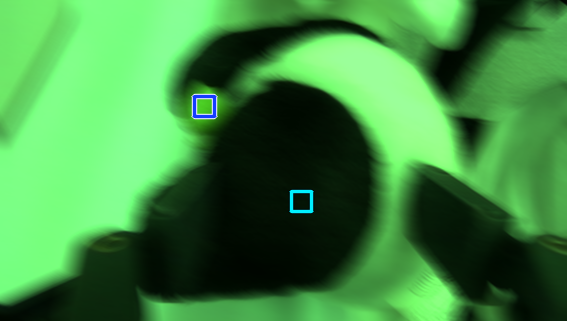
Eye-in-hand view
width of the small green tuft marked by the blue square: 1.2 centimetres.
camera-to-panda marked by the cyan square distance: 8.7 centimetres.
